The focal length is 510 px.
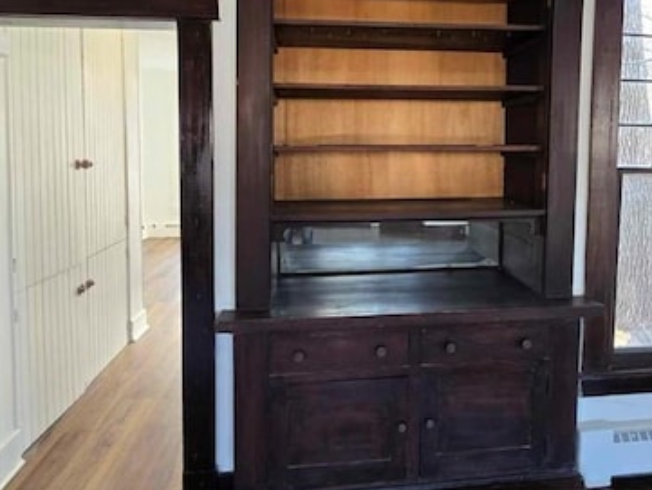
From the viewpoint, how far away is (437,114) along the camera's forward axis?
2.41m

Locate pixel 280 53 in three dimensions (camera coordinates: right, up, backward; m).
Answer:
(-0.21, 0.92, -2.32)

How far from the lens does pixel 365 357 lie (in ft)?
6.99

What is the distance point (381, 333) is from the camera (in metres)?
2.11

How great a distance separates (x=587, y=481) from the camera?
2.39 m

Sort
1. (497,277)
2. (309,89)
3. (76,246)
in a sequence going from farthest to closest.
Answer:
(76,246)
(497,277)
(309,89)

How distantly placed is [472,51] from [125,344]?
339 cm

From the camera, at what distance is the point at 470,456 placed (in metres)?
2.26

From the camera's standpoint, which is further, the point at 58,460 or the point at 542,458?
the point at 58,460

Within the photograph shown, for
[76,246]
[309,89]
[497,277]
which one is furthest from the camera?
[76,246]

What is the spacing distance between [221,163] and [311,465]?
4.19 ft

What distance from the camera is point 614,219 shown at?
225 centimetres

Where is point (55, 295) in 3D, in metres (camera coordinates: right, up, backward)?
(-1.49, -0.25, -3.05)

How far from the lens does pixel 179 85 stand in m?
2.04

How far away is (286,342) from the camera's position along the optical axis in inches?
83.1

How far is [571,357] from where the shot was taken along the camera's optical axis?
222 centimetres

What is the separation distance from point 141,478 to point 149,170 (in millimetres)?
6467

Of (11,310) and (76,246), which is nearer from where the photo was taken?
(11,310)

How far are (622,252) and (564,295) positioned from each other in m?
0.41

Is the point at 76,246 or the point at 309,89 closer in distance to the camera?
the point at 309,89

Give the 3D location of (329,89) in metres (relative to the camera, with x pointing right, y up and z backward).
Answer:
(0.02, 0.67, -2.09)

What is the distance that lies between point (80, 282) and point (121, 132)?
1199 millimetres

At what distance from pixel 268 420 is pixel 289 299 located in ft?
1.56
